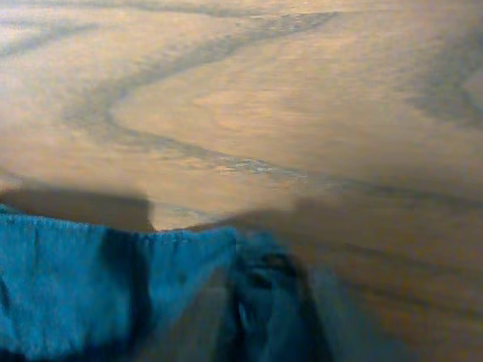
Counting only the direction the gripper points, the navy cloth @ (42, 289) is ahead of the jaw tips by 2.2 centimetres.
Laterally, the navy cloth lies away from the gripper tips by 7.8 centimetres left.
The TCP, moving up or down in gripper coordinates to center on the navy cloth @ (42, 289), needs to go 2.1 centimetres down.
